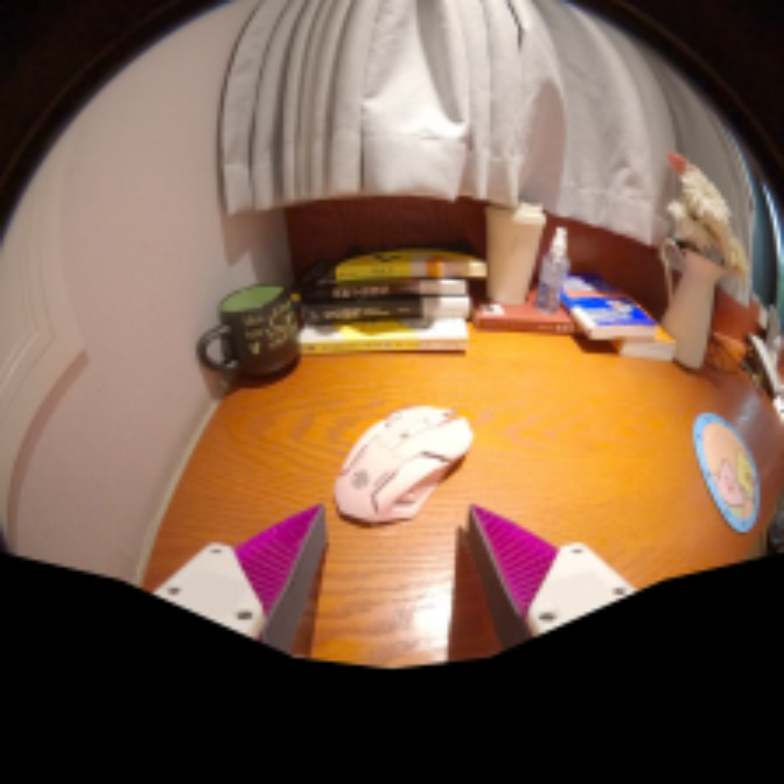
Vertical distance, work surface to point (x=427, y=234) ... 0.109 m
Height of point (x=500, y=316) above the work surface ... 0.023 m
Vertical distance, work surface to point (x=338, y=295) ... 0.061 m
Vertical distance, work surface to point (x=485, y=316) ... 0.023 m
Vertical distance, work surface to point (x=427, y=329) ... 0.026 m
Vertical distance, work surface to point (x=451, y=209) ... 0.155 m
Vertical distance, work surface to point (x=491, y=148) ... 0.258 m
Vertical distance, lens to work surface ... 0.209 m
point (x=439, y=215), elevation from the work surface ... 0.143 m
